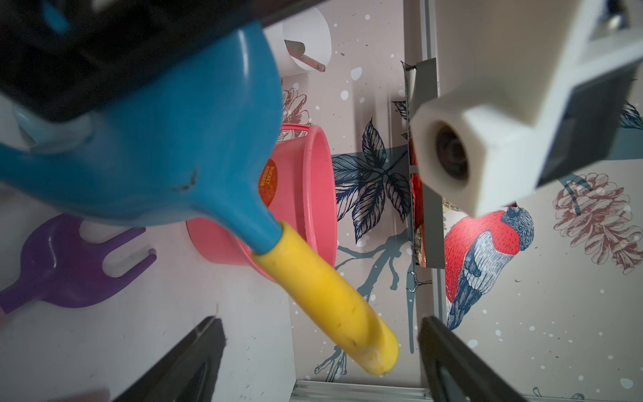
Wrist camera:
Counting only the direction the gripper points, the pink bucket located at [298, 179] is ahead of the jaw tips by 18 cm.
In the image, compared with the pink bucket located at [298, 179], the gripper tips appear lower.
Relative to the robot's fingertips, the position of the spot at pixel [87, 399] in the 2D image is lower.
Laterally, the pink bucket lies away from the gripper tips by 3 cm left.
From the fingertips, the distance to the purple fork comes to 20 cm.
